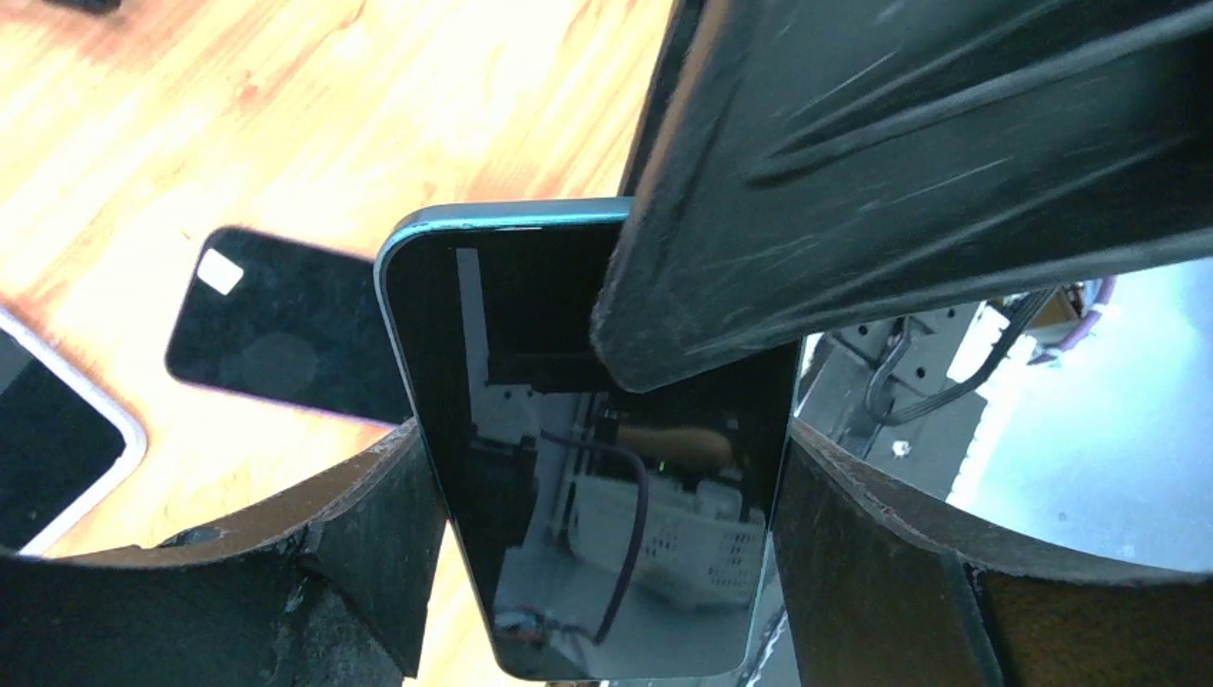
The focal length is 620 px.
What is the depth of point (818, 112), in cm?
6.3
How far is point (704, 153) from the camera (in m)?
0.065
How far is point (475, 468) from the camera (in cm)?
12.0
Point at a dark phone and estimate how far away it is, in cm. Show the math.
Position in the image: (279, 335)
Edge pixels: (284, 401), (317, 248)
Apparent size = sqrt((317 - 284)**2 + (401 - 248)**2) = 157 px
Physical size ~ 6.7 cm
Distance = focal length * physical size / apparent size = 620 * 6.7 / 157 = 26.5 cm
